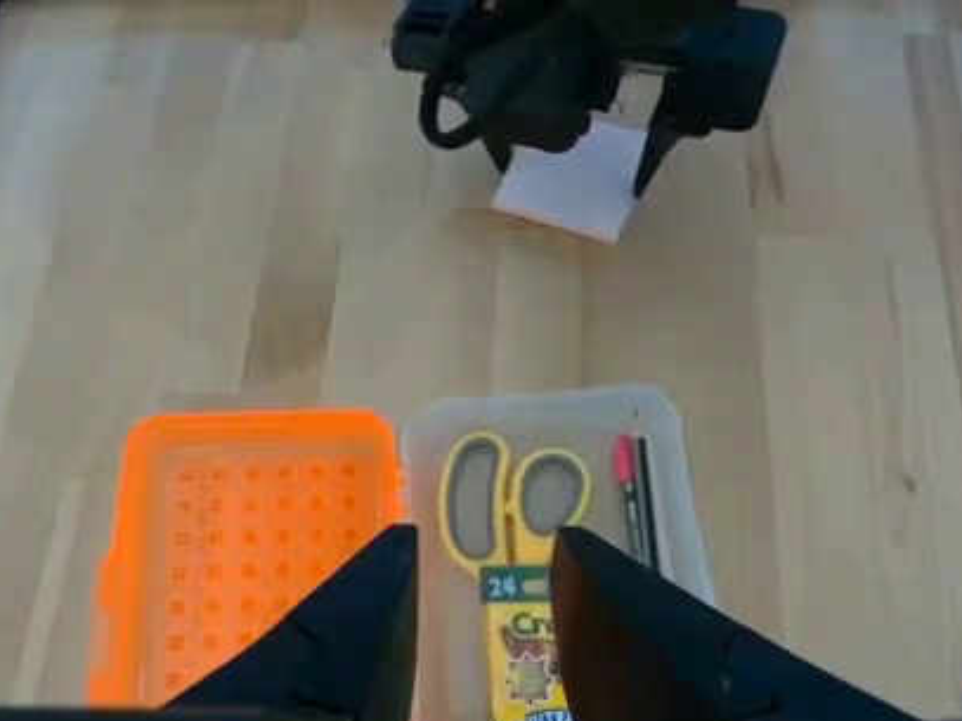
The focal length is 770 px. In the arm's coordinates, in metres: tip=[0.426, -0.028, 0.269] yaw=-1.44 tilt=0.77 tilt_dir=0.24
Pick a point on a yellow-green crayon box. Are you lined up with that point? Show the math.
Yellow-green crayon box: pixel (535, 712)
Spot straight below the gripper: (508, 702)
Error right in the picture: about 0.011 m
Error up in the picture: about -0.003 m
Picture right, in the arm's axes = (cos(yaw), sin(yaw)) = (cos(-1.44), sin(-1.44)) = (0.130, -0.991)
Picture up, in the arm's axes = (-sin(yaw), cos(yaw)) = (0.991, 0.130)
Move = error right * picture right + error up * picture up = 0.011 * (0.130, -0.991) + (-0.003) * (0.991, 0.130) = (-0.002, -0.011) m
Target = tip + move = (0.426, -0.028) + (-0.002, -0.011) = (0.424, -0.039) m
Distance to move = sqrt((-0.002)^2 + (-0.011)^2) = 0.011 m
Lined up (within 0.02 m)? 0.011 < 0.02, so yes
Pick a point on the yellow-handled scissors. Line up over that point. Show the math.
Yellow-handled scissors: pixel (511, 499)
Spot straight below the gripper: (508, 702)
Error right in the picture: about 0.007 m
Error up in the picture: about 0.097 m
Picture right, in the arm's axes = (cos(yaw), sin(yaw)) = (cos(-1.44), sin(-1.44)) = (0.130, -0.991)
Picture up, in the arm's axes = (-sin(yaw), cos(yaw)) = (0.991, 0.130)
Move = error right * picture right + error up * picture up = 0.007 * (0.130, -0.991) + 0.097 * (0.991, 0.130) = (0.097, 0.006) m
Target = tip + move = (0.426, -0.028) + (0.097, 0.006) = (0.523, -0.022) m
Distance to move = sqrt(0.097^2 + 0.006^2) = 0.097 m
Lined up to begin with (within 0.02 m)? 0.097 >= 0.02, so no
